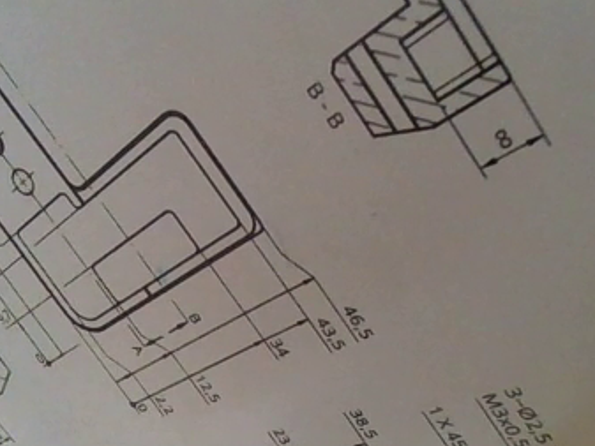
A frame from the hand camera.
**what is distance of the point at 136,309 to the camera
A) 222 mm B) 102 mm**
B)

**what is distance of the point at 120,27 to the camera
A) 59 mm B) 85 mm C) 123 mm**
B)

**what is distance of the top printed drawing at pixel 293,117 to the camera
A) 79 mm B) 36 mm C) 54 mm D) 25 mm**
A)

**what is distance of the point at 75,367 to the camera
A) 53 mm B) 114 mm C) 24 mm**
B)

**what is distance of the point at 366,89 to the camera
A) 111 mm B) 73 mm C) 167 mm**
B)

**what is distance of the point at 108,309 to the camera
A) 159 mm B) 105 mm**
B)

